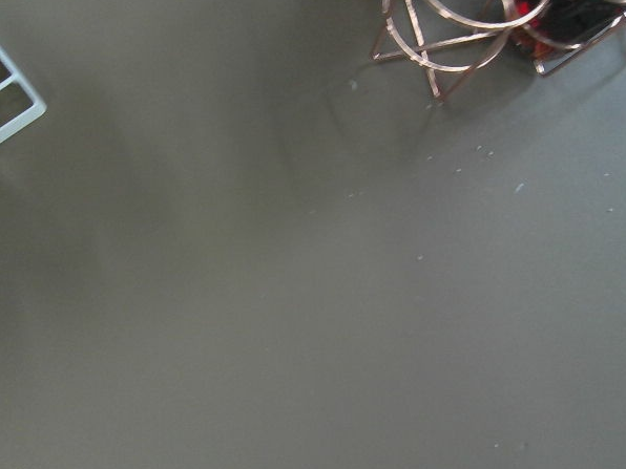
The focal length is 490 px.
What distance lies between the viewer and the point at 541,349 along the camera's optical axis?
369 mm

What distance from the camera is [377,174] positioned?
0.371 metres

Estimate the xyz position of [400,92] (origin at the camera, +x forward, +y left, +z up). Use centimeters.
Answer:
(37.9, -6.8, 11.0)

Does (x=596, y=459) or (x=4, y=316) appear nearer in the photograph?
(x=4, y=316)

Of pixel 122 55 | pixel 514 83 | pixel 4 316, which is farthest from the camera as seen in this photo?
pixel 514 83

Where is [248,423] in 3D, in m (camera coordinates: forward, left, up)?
(0.344, 0.046, -0.134)

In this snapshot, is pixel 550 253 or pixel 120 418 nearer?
pixel 120 418

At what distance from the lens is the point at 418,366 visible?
1.174 feet

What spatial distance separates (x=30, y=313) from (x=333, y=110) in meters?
0.261

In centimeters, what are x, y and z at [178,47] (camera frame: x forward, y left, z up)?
(36.7, 10.0, 13.9)

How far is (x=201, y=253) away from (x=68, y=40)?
0.184m

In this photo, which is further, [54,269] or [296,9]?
[296,9]

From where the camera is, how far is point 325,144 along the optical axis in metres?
0.370

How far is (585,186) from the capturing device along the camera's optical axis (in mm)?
385

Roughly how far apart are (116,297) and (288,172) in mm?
152

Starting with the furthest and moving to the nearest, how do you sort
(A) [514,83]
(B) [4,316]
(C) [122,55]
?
(A) [514,83]
(C) [122,55]
(B) [4,316]

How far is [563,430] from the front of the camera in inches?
14.39

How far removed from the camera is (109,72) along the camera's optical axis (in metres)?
0.361

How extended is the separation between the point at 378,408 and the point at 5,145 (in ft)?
1.072

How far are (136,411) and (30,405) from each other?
0.071 metres

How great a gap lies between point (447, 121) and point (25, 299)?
335 millimetres

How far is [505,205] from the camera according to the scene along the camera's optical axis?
37.8 centimetres

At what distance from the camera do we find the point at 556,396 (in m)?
0.367
